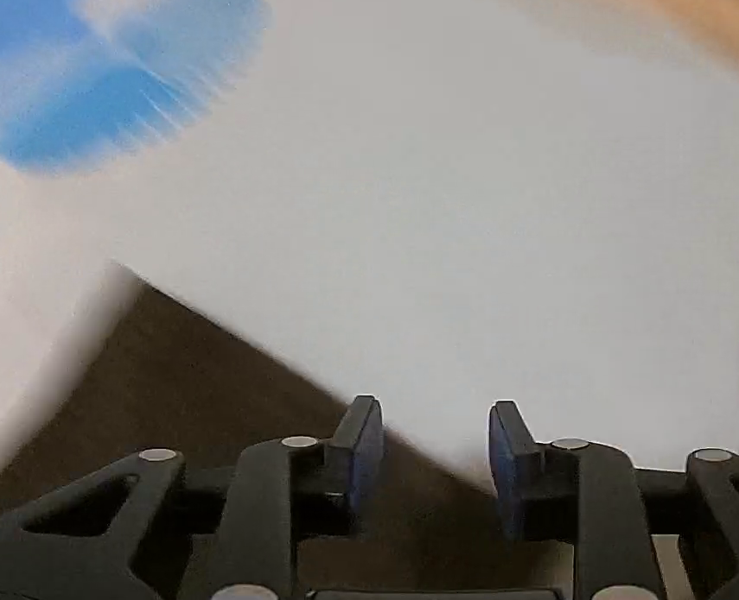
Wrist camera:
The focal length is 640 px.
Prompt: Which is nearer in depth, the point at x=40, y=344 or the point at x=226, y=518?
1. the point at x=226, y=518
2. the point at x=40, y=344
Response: 1. the point at x=226, y=518

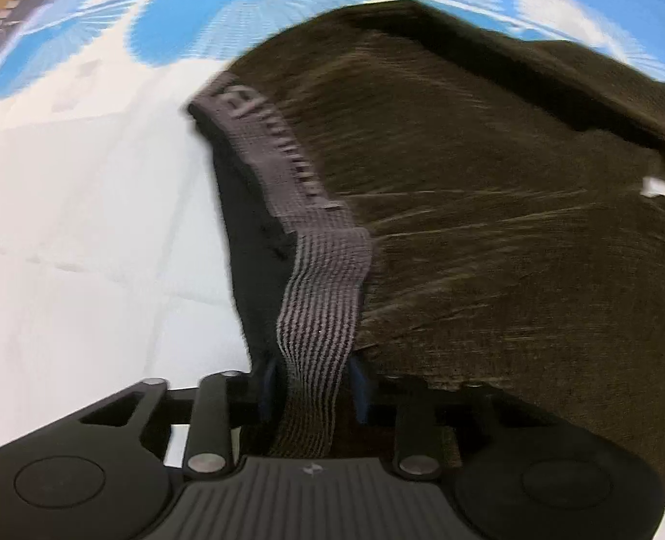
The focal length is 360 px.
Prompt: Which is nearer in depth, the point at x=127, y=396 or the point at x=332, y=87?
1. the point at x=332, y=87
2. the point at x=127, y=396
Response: 2. the point at x=127, y=396

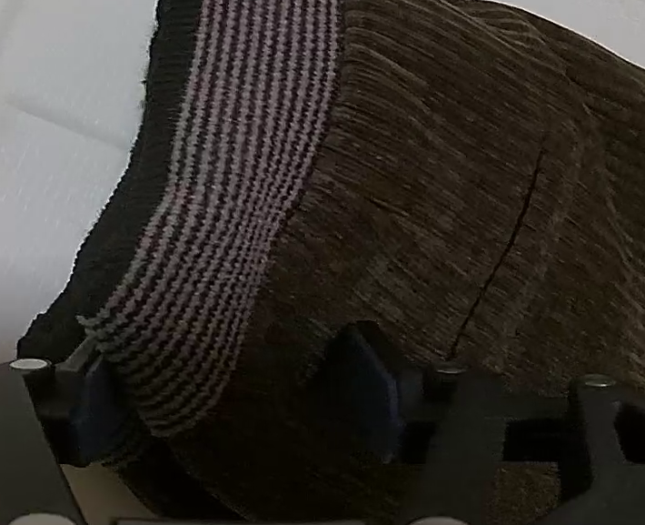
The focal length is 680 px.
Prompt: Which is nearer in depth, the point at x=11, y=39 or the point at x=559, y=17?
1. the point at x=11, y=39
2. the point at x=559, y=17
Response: 1. the point at x=11, y=39

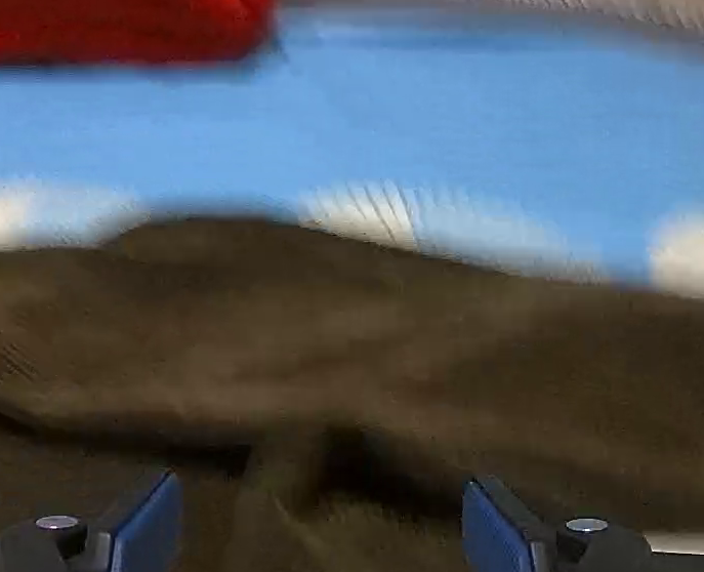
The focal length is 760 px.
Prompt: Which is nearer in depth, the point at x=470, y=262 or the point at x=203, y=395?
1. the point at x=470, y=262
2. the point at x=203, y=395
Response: 2. the point at x=203, y=395

